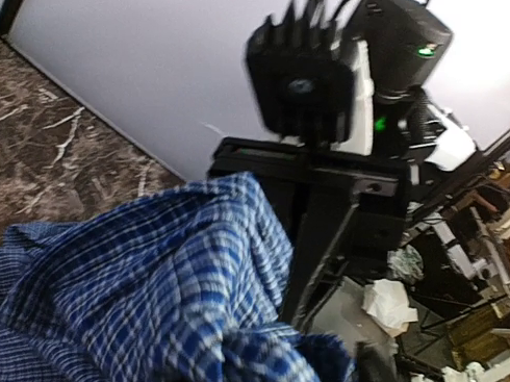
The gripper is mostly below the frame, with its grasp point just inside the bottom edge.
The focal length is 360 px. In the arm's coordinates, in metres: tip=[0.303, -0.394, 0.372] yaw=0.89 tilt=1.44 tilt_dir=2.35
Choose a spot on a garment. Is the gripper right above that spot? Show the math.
Garment: at (209, 247)
Where the gripper would land: below the picture
Error right in the picture ≈ -0.032 m
Error up in the picture ≈ 0.025 m
Picture right, in the arm's axes = (cos(yaw), sin(yaw)) = (cos(0.89), sin(0.89)) = (0.629, 0.777)
Picture up, in the arm's axes = (-sin(yaw), cos(yaw)) = (-0.777, 0.629)
Move = error right × picture right + error up × picture up = -0.032 × (0.629, 0.777) + 0.025 × (-0.777, 0.629) = (-0.040, -0.009) m
Target = tip + move = (0.303, -0.394) + (-0.040, -0.009) = (0.263, -0.403) m
Distance to move = √((-0.040)² + (-0.009)²) = 0.041 m
Lined up (within 0.02 m)? 0.041 ≥ 0.02, so no
